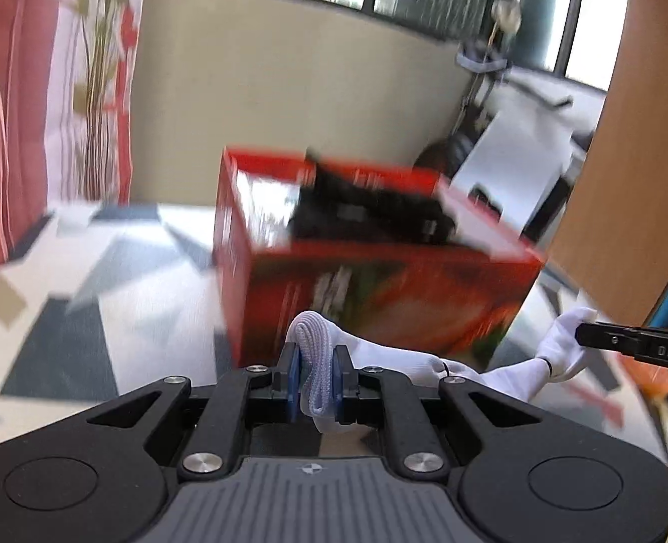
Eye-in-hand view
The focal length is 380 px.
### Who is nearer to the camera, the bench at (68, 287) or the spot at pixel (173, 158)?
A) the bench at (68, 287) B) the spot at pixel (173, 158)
A) the bench at (68, 287)

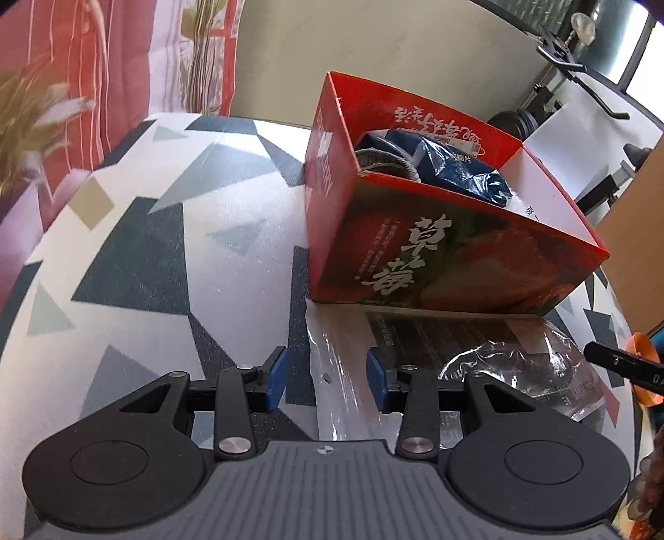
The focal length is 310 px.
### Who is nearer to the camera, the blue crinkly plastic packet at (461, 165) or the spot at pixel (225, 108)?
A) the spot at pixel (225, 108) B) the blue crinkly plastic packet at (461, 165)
B) the blue crinkly plastic packet at (461, 165)

